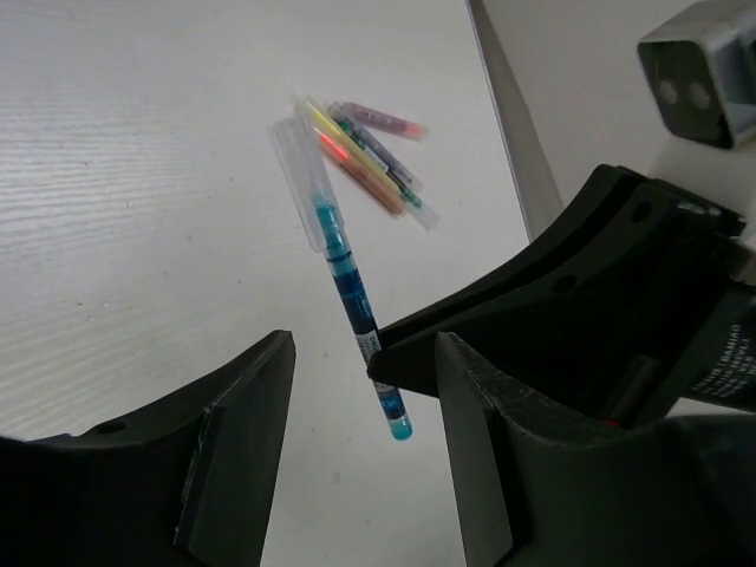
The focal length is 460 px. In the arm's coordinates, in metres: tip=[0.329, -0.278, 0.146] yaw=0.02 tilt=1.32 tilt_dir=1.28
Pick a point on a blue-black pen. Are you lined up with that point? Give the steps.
Blue-black pen: pixel (324, 215)
Where the gripper would land if lowered vertically: (165, 371)
Error right in the image ~ -0.011 m, ignoring height (the point only appears right of the landing spot because of the viewpoint)
Error up in the image ~ 0.042 m
Image right, in the arm's axes = (cos(yaw), sin(yaw)) = (cos(0.02), sin(0.02)) = (1.000, 0.020)
Image up, in the arm's axes = (-sin(yaw), cos(yaw)) = (-0.020, 1.000)
Move = error right * image right + error up * image up = -0.011 * (1.000, 0.020) + 0.042 * (-0.020, 1.000) = (-0.012, 0.042) m
Goal = tip + move = (0.329, -0.278) + (-0.012, 0.042) = (0.317, -0.236) m
Length of the move = sqrt((-0.012)**2 + 0.042**2) = 0.044 m
Lined up (within 0.02 m)? 0.044 >= 0.02, so no
